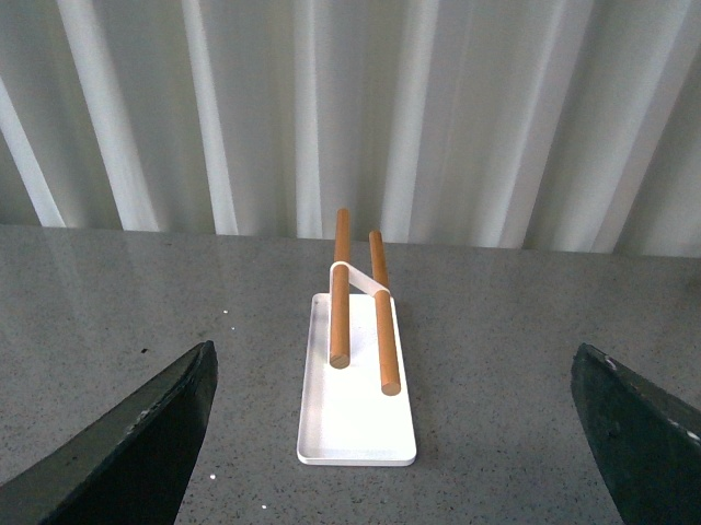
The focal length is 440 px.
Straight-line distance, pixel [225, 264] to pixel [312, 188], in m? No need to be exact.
0.18
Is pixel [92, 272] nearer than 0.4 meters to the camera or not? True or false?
false
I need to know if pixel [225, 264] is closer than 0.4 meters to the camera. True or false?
false
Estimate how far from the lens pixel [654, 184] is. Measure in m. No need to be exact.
0.71
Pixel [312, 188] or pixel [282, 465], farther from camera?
pixel [312, 188]
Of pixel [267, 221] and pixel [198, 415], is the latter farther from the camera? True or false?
false
